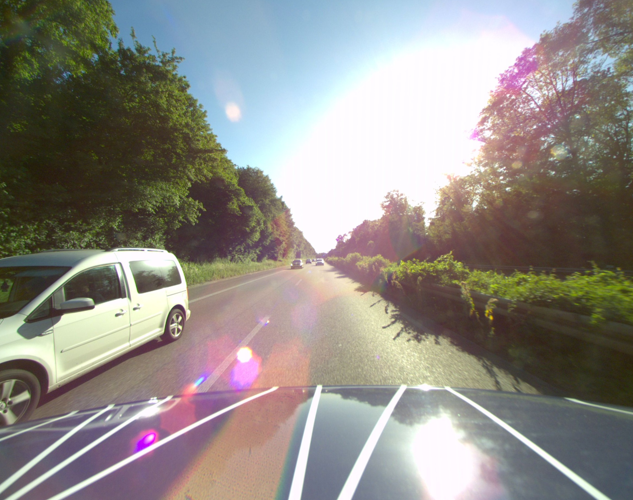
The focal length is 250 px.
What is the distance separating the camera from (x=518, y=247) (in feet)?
78.9

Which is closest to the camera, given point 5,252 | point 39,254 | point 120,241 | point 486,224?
point 5,252

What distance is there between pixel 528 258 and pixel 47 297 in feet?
99.0

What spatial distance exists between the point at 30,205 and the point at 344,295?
13.6m

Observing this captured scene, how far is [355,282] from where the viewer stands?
15735 millimetres

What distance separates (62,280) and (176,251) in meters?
20.6

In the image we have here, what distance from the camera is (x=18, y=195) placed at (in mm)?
10066

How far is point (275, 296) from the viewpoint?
11.1 metres

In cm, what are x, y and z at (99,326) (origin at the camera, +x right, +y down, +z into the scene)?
(-283, 100, 325)

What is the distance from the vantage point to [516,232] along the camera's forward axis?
81.9 ft

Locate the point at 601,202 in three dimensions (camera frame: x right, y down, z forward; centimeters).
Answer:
(2234, -369, 1936)

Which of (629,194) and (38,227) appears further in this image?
(629,194)

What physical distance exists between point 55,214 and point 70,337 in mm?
12730

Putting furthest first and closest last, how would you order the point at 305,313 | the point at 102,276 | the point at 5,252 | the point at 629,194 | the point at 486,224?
the point at 486,224 → the point at 629,194 → the point at 5,252 → the point at 305,313 → the point at 102,276

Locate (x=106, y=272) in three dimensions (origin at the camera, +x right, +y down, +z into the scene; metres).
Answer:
(-3.01, 0.33, 3.61)

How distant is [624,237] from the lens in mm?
15728

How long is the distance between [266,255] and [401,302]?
154ft

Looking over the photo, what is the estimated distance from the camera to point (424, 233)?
1857 inches

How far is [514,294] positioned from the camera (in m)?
5.13

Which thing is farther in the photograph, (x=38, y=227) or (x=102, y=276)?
(x=38, y=227)

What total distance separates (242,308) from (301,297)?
2746 mm

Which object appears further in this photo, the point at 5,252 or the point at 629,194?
the point at 629,194

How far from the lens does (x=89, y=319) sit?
9.69 feet
